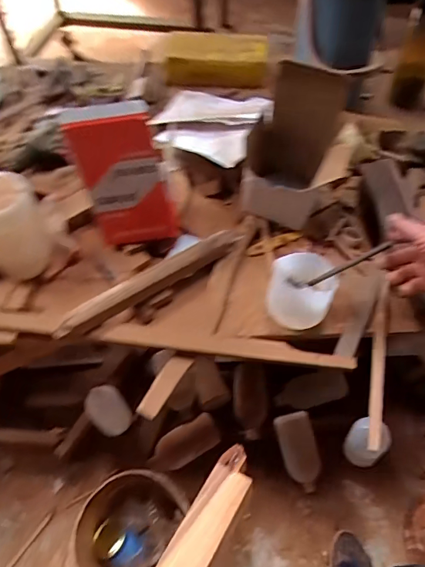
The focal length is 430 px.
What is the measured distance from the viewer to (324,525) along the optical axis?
3.667 feet

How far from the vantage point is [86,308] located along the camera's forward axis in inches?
24.36

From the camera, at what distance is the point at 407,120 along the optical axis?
84.9cm

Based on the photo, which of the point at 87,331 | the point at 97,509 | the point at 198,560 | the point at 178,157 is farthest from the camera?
the point at 97,509

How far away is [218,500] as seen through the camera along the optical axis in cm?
33.7

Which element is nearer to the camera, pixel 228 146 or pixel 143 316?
pixel 143 316

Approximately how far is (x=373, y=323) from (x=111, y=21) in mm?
1920

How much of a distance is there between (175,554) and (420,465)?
1.125 meters

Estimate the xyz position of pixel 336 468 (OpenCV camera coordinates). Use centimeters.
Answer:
(38.7, 57.6, 134.0)

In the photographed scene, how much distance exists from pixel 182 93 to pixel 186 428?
86.4 centimetres

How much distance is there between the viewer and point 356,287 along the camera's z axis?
70.2cm

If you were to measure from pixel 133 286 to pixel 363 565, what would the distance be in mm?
908

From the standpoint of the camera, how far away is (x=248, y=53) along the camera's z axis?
3.189 ft

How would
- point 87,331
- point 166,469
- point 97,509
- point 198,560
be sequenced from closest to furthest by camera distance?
point 198,560 → point 87,331 → point 97,509 → point 166,469

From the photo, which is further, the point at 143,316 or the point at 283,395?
the point at 283,395

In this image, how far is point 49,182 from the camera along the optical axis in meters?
0.785

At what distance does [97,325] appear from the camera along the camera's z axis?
64.0 cm

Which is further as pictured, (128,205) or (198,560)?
(128,205)

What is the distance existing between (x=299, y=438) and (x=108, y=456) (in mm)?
541

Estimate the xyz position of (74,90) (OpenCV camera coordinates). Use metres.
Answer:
(-0.297, -0.414, 0.923)

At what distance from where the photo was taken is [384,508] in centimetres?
112.8

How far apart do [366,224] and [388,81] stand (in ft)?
1.455

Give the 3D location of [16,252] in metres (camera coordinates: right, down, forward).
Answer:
(-0.314, -0.049, 0.688)
